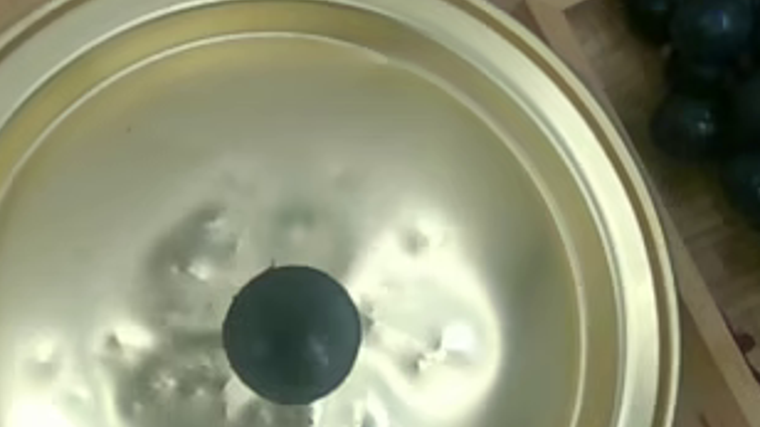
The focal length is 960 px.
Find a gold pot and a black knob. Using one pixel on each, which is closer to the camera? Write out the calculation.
Gold pot: pixel (225, 112), depth ≈ 20.7 cm
Black knob: pixel (292, 324), depth ≈ 17.4 cm
Comparison: 17.4 < 20.7
Answer: black knob
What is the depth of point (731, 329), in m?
0.279
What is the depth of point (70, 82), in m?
0.201
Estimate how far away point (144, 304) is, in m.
0.197
